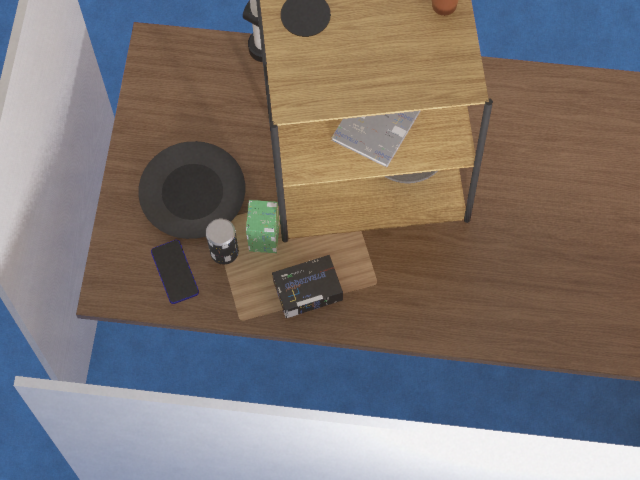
camera distance: point (352, 114) less than the plate seen at (191, 188)?
(A) Yes
(B) No
Answer: A
If I'm looking through this camera, how far away is the can seen at (222, 241)?
(A) 3.30 metres
(B) 6.51 metres
Answer: A
Is the box seen at (307, 286) in excess of 8 metres from the lens?
(A) Yes
(B) No
Answer: B
For this image, determine the depth of point (148, 201).
(A) 12.60 metres
(B) 6.60 metres
(C) 3.46 metres
Answer: C
Please report the distance between the lens and point (162, 252).
(A) 3.41 metres
(B) 2.41 metres
Answer: A
